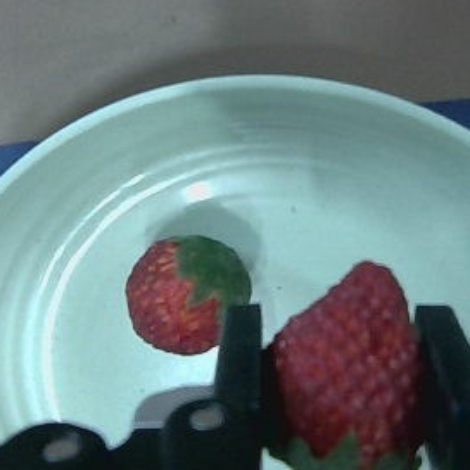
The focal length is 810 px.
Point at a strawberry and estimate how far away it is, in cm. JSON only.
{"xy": [184, 282], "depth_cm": 20.3}
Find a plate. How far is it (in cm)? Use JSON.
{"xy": [317, 177], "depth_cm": 21.8}
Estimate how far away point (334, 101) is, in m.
0.195
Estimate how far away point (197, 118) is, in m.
0.204
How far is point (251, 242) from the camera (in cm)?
22.6
